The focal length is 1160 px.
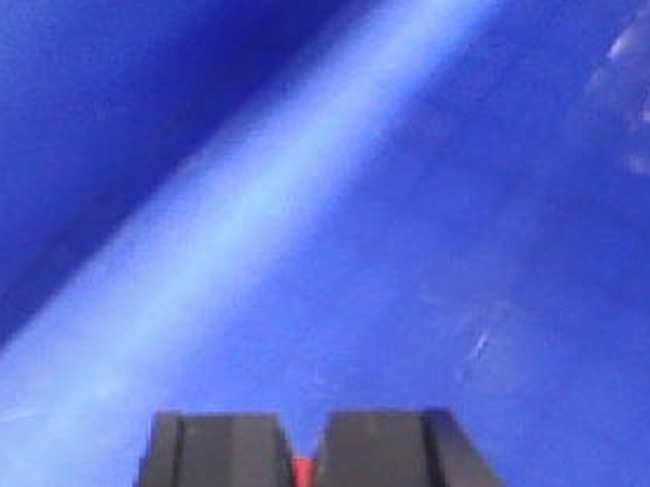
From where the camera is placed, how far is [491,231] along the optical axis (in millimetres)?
480

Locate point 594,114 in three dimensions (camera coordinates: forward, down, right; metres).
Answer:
(0.520, -0.058, 0.120)

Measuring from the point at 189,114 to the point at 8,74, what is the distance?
0.378ft

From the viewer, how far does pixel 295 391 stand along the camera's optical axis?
1.431 ft

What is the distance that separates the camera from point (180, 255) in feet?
1.591

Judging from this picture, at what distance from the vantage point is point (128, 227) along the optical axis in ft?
1.630

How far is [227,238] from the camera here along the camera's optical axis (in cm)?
48.9

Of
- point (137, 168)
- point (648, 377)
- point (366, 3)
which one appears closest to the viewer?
point (648, 377)

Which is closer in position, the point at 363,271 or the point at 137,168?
the point at 363,271

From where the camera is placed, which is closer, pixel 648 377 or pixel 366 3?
pixel 648 377

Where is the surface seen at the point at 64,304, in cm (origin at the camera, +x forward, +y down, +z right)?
(47.1, 2.5, -10.5)

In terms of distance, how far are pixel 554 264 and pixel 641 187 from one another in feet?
0.187

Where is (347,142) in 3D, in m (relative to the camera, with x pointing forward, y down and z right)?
(0.521, -0.046, 0.010)

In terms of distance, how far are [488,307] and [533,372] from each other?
34 mm

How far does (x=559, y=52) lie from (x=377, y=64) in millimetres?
85

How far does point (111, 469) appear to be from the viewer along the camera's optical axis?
420 mm

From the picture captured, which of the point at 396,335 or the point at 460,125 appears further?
the point at 460,125

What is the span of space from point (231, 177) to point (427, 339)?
0.402 ft

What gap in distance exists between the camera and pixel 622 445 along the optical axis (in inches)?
16.18

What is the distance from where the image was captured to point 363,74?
0.550 metres

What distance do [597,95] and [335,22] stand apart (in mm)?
134

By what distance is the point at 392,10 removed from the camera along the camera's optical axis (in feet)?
1.899

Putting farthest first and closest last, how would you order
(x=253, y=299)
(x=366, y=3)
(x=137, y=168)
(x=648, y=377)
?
(x=366, y=3), (x=137, y=168), (x=253, y=299), (x=648, y=377)
